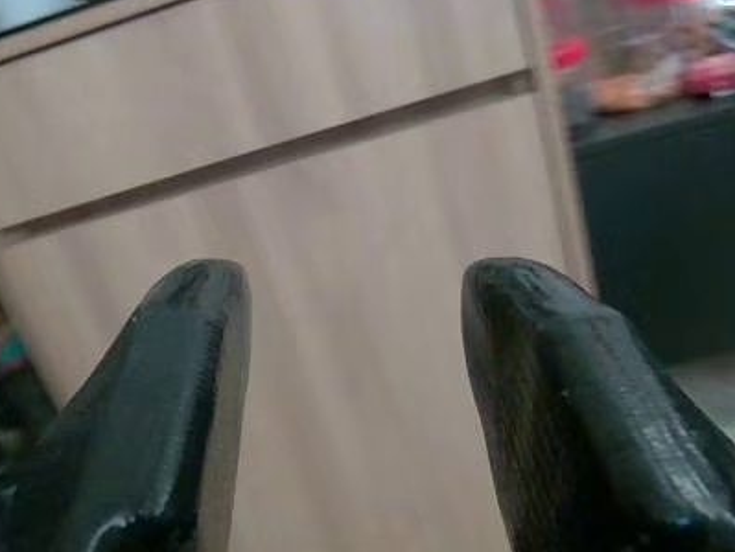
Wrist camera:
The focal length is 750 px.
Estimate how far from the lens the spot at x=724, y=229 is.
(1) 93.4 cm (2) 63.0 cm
(1)
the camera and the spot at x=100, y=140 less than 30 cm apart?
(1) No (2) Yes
(1)
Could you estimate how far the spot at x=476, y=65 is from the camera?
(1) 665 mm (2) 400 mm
(1)
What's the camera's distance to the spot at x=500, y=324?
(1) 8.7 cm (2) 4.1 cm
(1)
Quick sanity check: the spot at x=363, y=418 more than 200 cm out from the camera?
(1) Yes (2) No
(2)
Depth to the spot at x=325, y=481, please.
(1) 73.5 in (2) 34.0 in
(2)
